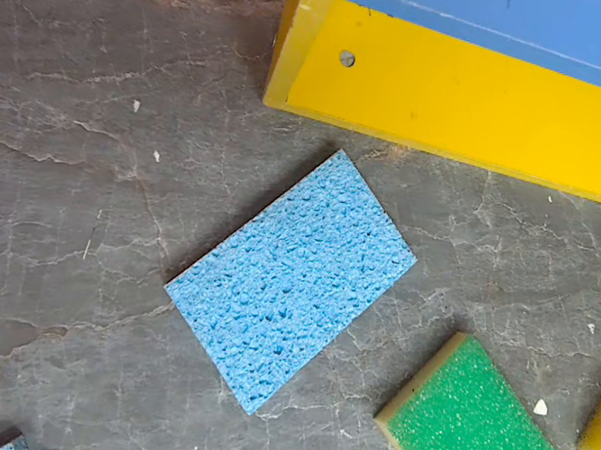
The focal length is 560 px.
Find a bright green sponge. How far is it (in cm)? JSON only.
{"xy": [462, 430], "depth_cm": 30.0}
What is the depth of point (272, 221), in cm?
30.4
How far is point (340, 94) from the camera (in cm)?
33.0
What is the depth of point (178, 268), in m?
0.300
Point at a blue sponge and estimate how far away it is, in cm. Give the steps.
Position in the image: (298, 273)
Edge pixels: (206, 351), (384, 212)
Apparent size = √((384 - 206)² + (351 - 212)²) = 226 px
Actual size ≈ 11.9 cm
Distance from the camera = focal length × actual size / apparent size = 560 × 11.9 / 226 = 29.5 cm
